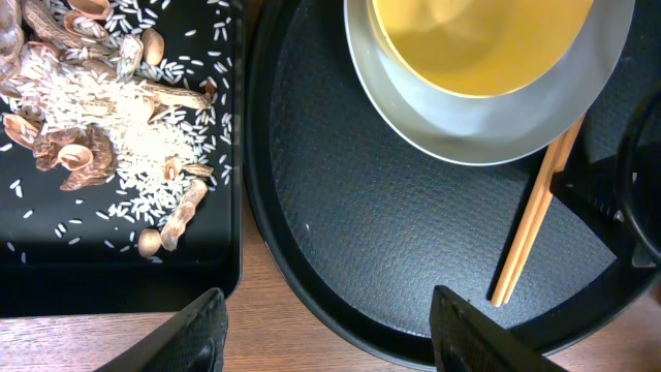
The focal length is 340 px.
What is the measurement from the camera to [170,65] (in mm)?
191

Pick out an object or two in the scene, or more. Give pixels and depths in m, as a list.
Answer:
- shallow black rectangular tray (62, 279): 0.200 m
- small yellow bowl (480, 41): 0.208 m

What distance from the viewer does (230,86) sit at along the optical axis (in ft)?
0.653

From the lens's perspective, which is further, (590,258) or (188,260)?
(590,258)

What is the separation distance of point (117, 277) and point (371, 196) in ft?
0.556

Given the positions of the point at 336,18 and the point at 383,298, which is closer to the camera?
the point at 336,18

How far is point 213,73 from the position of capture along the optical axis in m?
0.196

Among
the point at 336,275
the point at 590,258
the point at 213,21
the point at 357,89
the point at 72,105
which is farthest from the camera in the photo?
the point at 590,258

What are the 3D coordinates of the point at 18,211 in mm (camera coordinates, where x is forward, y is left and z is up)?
(194, 182, -14)

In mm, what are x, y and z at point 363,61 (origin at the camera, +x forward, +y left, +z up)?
(202, -19, 76)

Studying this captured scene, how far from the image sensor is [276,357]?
25.0 centimetres

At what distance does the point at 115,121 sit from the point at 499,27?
23.2 cm

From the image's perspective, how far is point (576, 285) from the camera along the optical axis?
28.4 centimetres

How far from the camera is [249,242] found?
8.91 inches

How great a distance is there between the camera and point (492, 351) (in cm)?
6.1

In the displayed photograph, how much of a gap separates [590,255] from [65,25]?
39.7cm

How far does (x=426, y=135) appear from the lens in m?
0.225

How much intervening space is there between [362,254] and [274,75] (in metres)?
0.134
